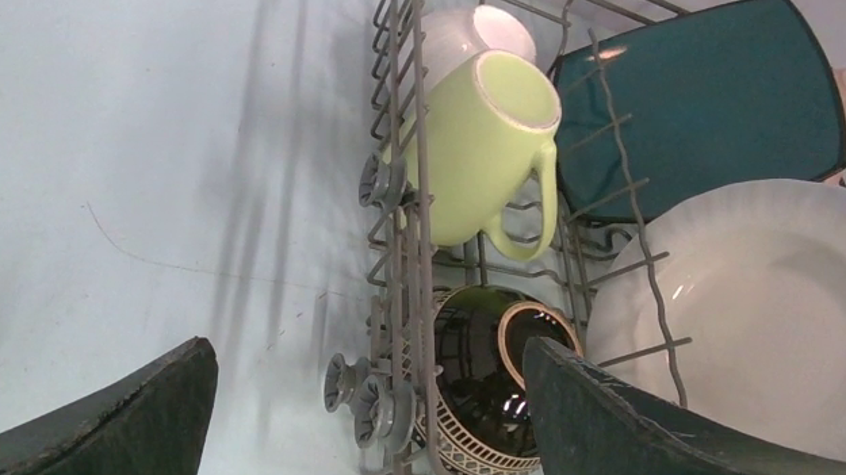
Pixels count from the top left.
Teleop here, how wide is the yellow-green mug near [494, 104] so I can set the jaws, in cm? About 7.1cm.
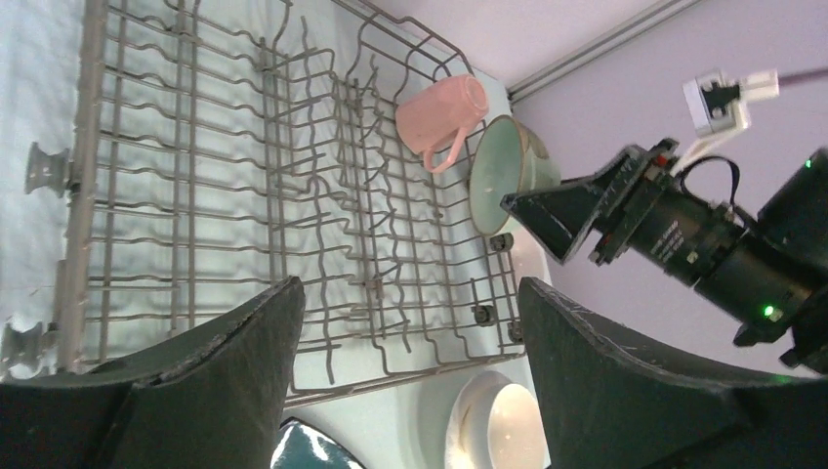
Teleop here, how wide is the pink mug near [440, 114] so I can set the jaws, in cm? About 8.5cm.
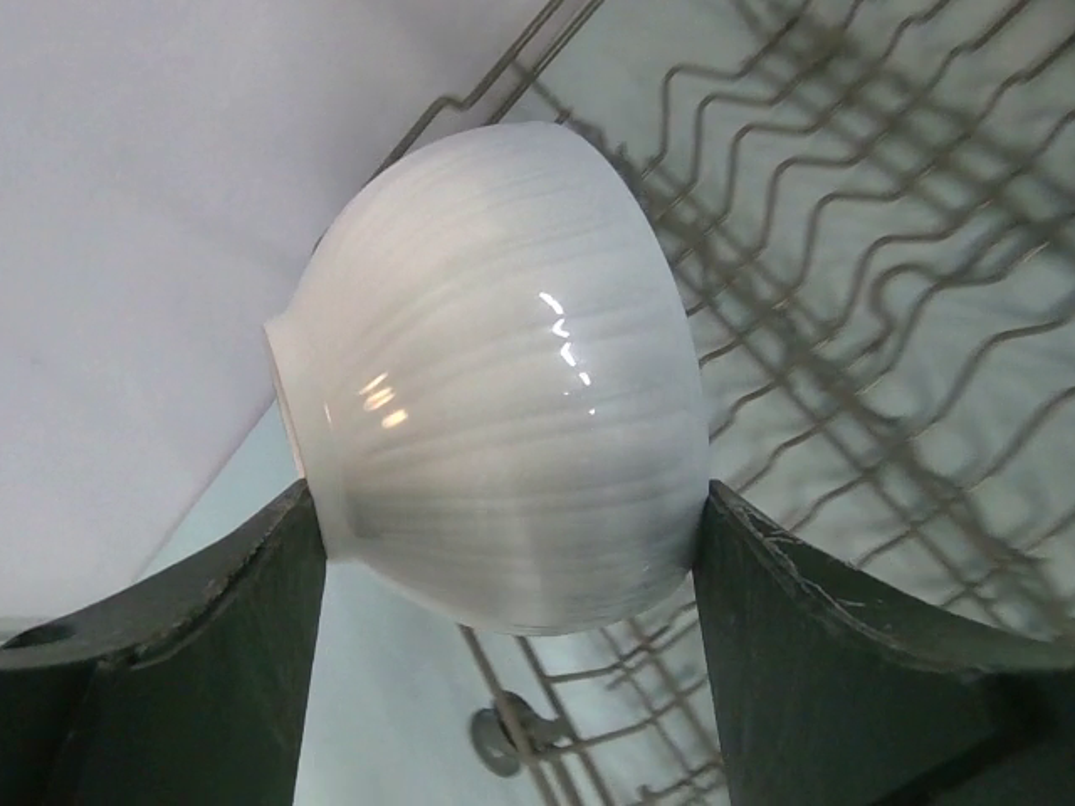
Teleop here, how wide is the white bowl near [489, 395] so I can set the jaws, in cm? About 7.2cm.
